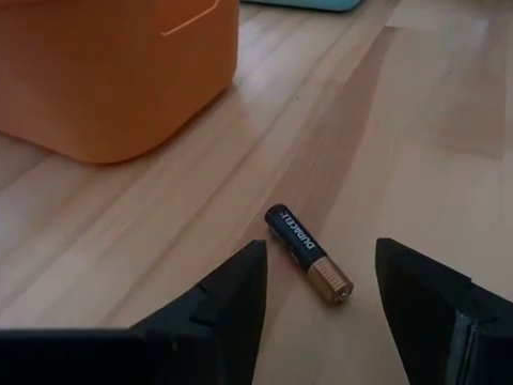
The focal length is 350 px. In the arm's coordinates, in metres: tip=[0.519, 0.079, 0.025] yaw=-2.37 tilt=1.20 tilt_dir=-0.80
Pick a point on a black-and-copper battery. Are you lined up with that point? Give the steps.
Black-and-copper battery: pixel (331, 282)
Spot straight below the gripper: (315, 270)
Gap right in the image ~ 0.005 m
Gap up in the image ~ -0.005 m
Image right, in the arm's axes = (cos(yaw), sin(yaw)) = (cos(-2.37), sin(-2.37)) = (-0.717, -0.697)
Image up, in the arm's axes = (-sin(yaw), cos(yaw)) = (0.697, -0.717)
Move = gap right * image right + gap up * image up = 0.005 * (-0.717, -0.697) + (-0.005) * (0.697, -0.717) = (-0.007, 0.000) m
Target = tip + move = (0.519, 0.079) + (-0.007, 0.000) = (0.512, 0.079) m
Length of the move = sqrt((-0.007)**2 + 0.000**2) = 0.007 m
Lined up (within 0.02 m)? 0.007 < 0.02, so yes
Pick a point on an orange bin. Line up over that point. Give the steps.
Orange bin: pixel (84, 75)
Spot straight below the gripper: (315, 270)
Gap right in the image ~ -0.084 m
Gap up in the image ~ 0.054 m
Image right, in the arm's axes = (cos(yaw), sin(yaw)) = (cos(-2.37), sin(-2.37)) = (-0.717, -0.697)
Image up, in the arm's axes = (-sin(yaw), cos(yaw)) = (0.697, -0.717)
Move = gap right * image right + gap up * image up = -0.084 * (-0.717, -0.697) + 0.054 * (0.697, -0.717) = (0.098, 0.020) m
Target = tip + move = (0.519, 0.079) + (0.098, 0.020) = (0.617, 0.099) m
Length of the move = sqrt(0.098**2 + 0.020**2) = 0.100 m
Lined up before moving (within 0.02 m)? 0.100 >= 0.02, so no
